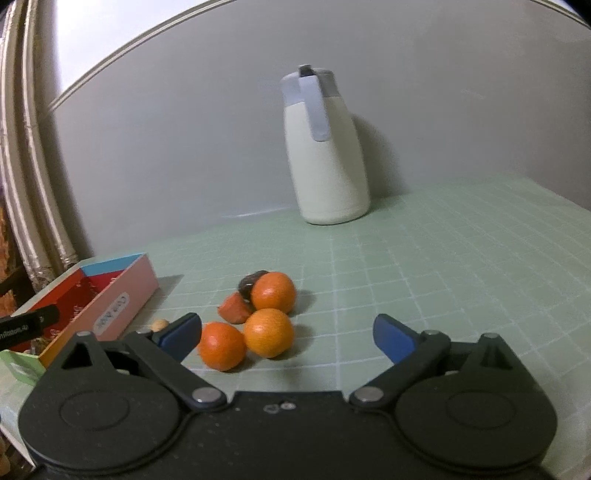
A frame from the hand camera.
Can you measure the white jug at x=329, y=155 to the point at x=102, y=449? Measured in 3D, the distance from the white jug at x=329, y=155 to the point at x=102, y=449 is 17.1 inches.
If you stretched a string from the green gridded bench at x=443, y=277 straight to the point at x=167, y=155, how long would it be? The distance from the green gridded bench at x=443, y=277 to the point at x=167, y=155 is 24.6 inches.
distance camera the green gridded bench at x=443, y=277 From the lens, the green gridded bench at x=443, y=277 is about 9.9 inches away.
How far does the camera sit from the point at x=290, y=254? The point at x=290, y=254 lies at roughly 15.5 inches from the camera.
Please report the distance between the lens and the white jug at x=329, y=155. From where the picture was taken, the white jug at x=329, y=155 is about 16.2 inches away.
